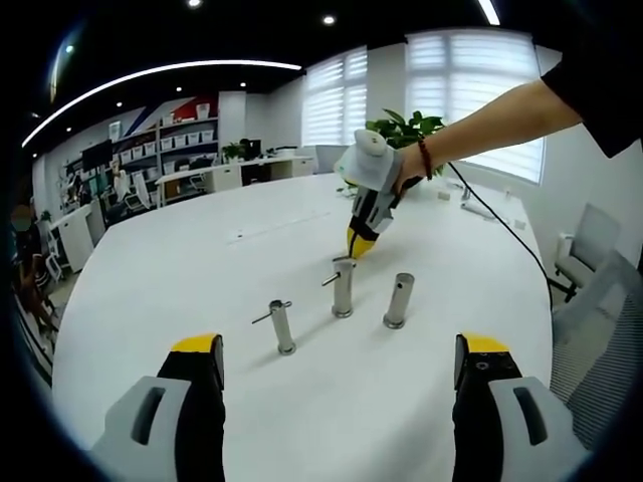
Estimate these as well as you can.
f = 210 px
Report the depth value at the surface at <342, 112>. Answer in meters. 3.226 m
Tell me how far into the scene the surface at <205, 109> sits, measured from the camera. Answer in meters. 3.626 m
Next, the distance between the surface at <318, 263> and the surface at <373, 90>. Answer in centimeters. 324.8 cm
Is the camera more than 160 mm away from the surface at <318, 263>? yes
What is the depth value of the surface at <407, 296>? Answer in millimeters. 208 mm
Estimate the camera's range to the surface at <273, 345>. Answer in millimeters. 199 mm
